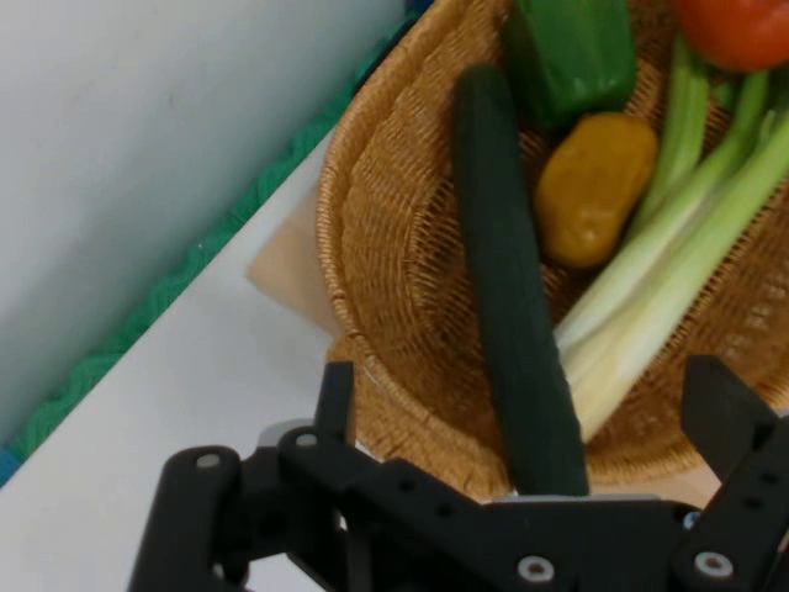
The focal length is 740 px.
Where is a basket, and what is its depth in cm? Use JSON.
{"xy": [390, 249], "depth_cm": 44.2}
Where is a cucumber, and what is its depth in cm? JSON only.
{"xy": [530, 391], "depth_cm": 33.1}
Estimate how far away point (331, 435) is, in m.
0.137
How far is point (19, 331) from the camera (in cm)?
60.0
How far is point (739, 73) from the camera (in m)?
0.462
